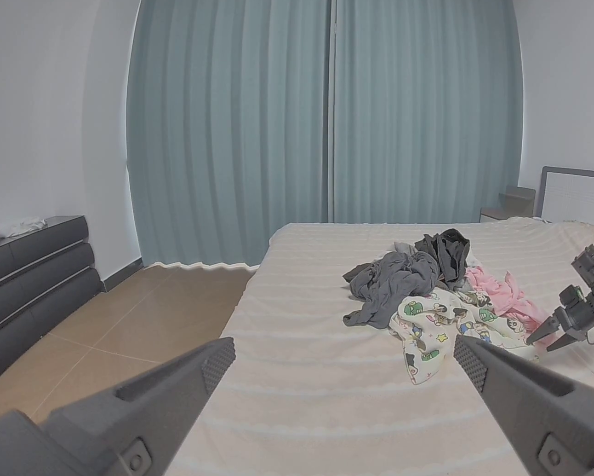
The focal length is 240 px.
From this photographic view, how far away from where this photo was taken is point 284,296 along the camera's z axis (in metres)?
0.691

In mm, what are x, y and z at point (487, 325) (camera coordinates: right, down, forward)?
(429, 213, 424)

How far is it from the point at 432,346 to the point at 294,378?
0.267 metres

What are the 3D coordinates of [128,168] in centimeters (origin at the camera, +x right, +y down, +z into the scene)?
(-138.0, -52.6, 172.0)

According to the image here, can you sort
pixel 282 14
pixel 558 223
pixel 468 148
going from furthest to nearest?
pixel 468 148 > pixel 282 14 > pixel 558 223

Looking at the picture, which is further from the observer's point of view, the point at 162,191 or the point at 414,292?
the point at 162,191

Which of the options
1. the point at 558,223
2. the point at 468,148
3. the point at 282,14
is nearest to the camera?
the point at 558,223

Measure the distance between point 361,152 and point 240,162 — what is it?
865 mm

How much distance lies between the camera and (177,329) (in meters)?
1.210

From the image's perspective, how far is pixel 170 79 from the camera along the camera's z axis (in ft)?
4.944

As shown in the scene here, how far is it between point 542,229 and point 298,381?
60.97 inches

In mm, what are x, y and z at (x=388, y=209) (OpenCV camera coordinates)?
(680, -213, 1678)

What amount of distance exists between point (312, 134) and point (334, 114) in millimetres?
200

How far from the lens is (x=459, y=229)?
1.234m

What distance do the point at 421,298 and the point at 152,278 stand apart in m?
1.959

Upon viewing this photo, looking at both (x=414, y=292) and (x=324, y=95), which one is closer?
(x=414, y=292)

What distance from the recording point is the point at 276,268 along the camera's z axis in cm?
88.9

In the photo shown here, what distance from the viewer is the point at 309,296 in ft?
2.235

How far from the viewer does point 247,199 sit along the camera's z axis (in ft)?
5.727

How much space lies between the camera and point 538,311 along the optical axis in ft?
1.190

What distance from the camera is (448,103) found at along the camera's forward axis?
54.59 inches

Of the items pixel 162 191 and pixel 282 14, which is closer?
pixel 282 14

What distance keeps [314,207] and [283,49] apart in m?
1.157
